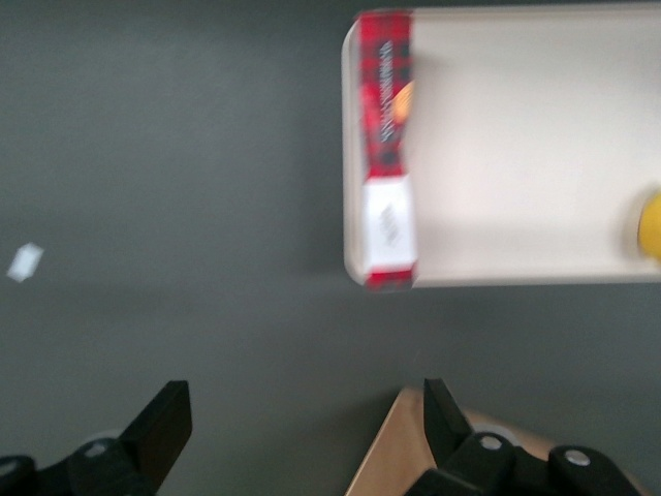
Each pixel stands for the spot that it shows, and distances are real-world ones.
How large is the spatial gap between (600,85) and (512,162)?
11.0 centimetres

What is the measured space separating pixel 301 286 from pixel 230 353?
0.385 feet

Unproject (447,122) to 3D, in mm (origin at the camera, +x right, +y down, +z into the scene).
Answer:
(116, -132, 404)

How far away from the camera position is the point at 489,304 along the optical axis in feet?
1.497

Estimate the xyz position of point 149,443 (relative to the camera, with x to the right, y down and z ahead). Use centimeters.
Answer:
(-5.4, 5.5, 11.6)

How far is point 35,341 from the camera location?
459 millimetres

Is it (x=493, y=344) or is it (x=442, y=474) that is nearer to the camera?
(x=442, y=474)

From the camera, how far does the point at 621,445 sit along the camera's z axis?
50.5cm

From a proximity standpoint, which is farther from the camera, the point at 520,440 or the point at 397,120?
the point at 520,440

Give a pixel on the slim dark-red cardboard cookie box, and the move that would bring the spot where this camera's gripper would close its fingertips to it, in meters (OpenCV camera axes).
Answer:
(387,155), offset (0.055, -0.129, 0.152)

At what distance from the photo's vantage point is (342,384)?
1.573 ft

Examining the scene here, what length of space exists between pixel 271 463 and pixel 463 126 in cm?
45.8

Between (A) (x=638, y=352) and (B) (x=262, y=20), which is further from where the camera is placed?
(A) (x=638, y=352)

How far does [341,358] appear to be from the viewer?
47.1 centimetres

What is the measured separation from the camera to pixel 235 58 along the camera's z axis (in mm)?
391

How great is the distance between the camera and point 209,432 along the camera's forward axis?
1.615 feet

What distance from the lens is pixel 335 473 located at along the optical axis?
51.0 cm

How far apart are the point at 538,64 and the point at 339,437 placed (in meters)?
0.470
